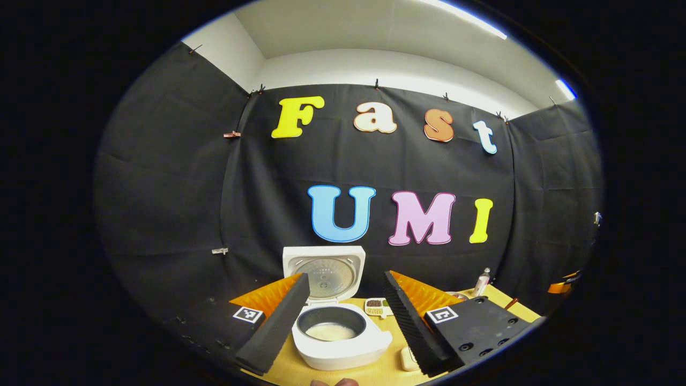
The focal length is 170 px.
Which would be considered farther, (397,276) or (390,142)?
(390,142)

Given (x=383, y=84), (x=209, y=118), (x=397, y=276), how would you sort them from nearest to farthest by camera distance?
(x=397, y=276) < (x=209, y=118) < (x=383, y=84)

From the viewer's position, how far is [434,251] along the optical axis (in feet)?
2.408

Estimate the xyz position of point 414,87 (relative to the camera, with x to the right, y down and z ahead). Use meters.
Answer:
(0.476, -0.842, 0.856)

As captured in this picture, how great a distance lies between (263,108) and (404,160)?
920 mm

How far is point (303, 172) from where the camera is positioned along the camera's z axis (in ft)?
2.727

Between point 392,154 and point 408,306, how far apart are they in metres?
0.833

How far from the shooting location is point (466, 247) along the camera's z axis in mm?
691

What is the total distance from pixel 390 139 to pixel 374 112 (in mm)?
210

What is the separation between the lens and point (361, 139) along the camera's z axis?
843mm

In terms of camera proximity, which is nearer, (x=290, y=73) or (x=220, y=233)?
(x=220, y=233)

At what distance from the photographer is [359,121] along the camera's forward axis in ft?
2.768

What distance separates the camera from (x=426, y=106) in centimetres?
80.5

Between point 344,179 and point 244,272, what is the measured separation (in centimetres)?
82.4

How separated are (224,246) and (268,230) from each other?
300 millimetres

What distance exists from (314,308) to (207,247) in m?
0.640

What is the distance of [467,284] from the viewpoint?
64.5 cm

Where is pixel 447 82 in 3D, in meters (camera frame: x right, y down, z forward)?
(0.812, -1.014, 0.854)

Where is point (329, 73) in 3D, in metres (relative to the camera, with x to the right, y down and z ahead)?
(-0.101, -0.968, 0.889)

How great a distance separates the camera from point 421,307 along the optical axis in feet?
0.249

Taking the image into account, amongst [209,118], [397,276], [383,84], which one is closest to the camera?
[397,276]

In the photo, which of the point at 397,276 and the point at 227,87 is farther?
the point at 227,87

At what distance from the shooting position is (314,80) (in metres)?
0.884
